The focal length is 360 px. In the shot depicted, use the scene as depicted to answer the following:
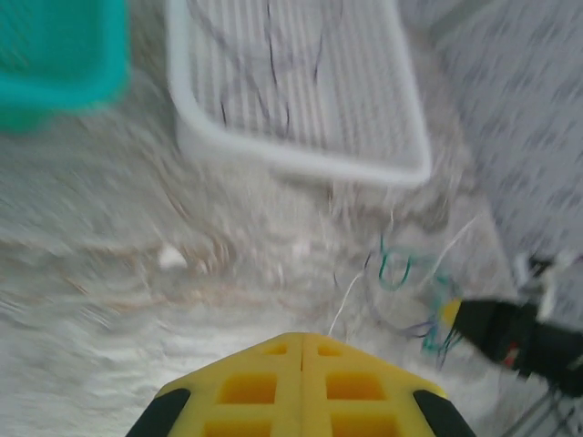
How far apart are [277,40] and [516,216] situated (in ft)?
1.80

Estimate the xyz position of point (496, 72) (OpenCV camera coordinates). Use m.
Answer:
(0.391, -0.287, 0.691)

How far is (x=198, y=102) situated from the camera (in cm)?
33.8

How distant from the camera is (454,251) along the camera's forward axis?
0.54m

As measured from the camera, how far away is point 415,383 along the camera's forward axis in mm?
65

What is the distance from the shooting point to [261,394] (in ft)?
0.24

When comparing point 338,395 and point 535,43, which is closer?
point 338,395

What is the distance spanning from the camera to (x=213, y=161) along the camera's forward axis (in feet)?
1.08

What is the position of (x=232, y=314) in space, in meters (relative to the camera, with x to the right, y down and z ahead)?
(-0.054, 0.081, 0.304)

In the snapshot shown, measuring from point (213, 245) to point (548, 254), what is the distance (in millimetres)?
622

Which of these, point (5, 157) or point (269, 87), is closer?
point (5, 157)

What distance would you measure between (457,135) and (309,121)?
0.37 metres

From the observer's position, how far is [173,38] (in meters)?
0.22

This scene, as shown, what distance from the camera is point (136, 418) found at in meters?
0.24

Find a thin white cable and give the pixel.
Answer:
[342, 305]

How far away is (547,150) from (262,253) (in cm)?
58.4

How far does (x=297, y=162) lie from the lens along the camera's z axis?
0.26 meters

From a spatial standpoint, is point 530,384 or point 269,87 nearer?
point 269,87
